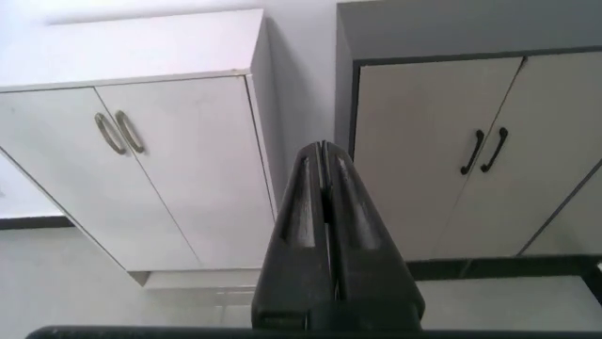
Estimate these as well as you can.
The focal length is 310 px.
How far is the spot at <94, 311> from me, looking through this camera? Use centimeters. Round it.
~97 centimeters.
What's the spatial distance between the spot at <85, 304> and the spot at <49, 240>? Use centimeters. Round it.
~32 centimeters.
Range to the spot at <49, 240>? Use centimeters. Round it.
~112 centimeters.
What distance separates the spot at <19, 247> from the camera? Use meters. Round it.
~1.11 meters.
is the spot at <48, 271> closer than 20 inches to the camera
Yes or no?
No.
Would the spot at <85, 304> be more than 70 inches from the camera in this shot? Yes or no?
No.
